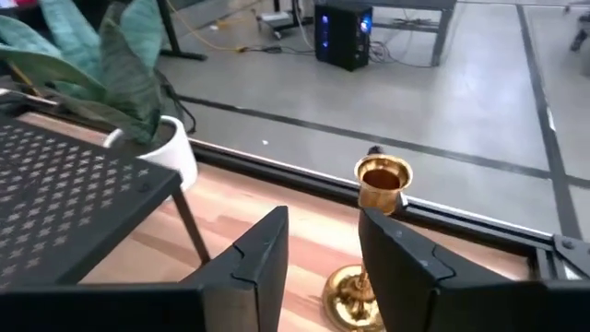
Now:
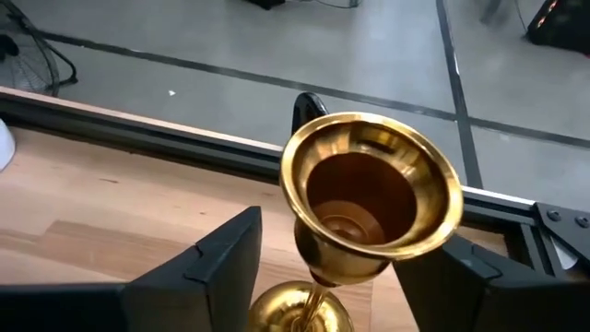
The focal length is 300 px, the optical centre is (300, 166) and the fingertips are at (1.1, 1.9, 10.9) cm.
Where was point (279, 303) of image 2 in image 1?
[345, 275]
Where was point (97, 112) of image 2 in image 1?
[233, 152]
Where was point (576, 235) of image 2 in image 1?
[586, 261]
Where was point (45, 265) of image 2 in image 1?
[219, 238]
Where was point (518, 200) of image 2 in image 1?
[542, 233]
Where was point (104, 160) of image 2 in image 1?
[244, 183]
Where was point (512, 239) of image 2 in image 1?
[532, 261]
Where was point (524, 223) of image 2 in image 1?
[540, 248]
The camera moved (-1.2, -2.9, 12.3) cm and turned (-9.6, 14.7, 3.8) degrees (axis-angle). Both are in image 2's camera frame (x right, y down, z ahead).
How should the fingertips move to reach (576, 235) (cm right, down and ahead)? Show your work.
In image 1: (586, 261)
Lens distortion: small
Corrected for the turn = (586, 261) rotated by (9.6, -14.7, -3.8) degrees = (463, 184)
Disparity in x = 463 - 576 = -113 px
Pixels from centre = 463 - 300 = 163 px
Depth = (focal length * move right - pixels from centre * move ahead) / disparity = (300 * (-1.2) - 163 * 12.3) / (-113) = (-360 - 2004.9) / (-113) = -2364.9 / (-113) = 20.9 cm
Right of the camera: about 19.5 cm
Down from the camera: about 4.9 cm
From the fingertips = (right, down, depth) - fingertips = (19.5, 4.9, 20.9) - (1.1, 1.9, 10.9) = (18.4, 3.0, 10.0) cm
Would the fingertips close on that exact spot? no
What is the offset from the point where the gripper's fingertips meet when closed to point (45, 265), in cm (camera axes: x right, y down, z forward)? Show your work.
In image 1: (219, 238)
Lens distortion: small
Corrected for the turn = (219, 238) rotated by (9.6, -14.7, -3.8) degrees = (136, 199)
Disparity in x = 136 - 45 = 91 px
Pixels from centre = 136 - 300 = -164 px
Depth = (focal length * move right - pixels from centre * move ahead) / disparity = (300 * (-1.2) - (-164) * 12.3) / 91 = (-360 - (-2017.2)) / 91 = 1657.2 / 91 = 18.2 cm
Right of the camera: about -15.7 cm
Down from the camera: about 6.1 cm
From the fingertips = (right, down, depth) - fingertips = (-15.7, 6.1, 18.2) - (1.1, 1.9, 10.9) = (-16.8, 4.2, 7.3) cm
Would the fingertips close on that exact spot? no
